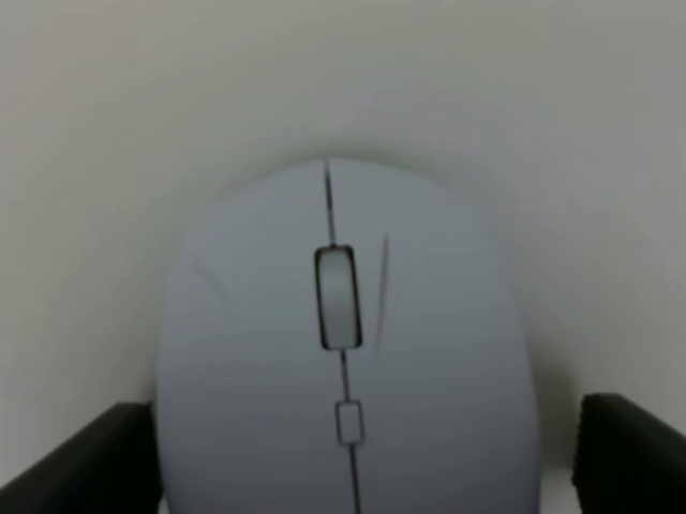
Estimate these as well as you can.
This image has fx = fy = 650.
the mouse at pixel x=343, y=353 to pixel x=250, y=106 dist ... 48 mm.
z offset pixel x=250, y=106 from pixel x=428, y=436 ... 21 mm.
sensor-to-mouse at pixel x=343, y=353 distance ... 97 mm.
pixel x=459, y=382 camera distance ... 97 mm.
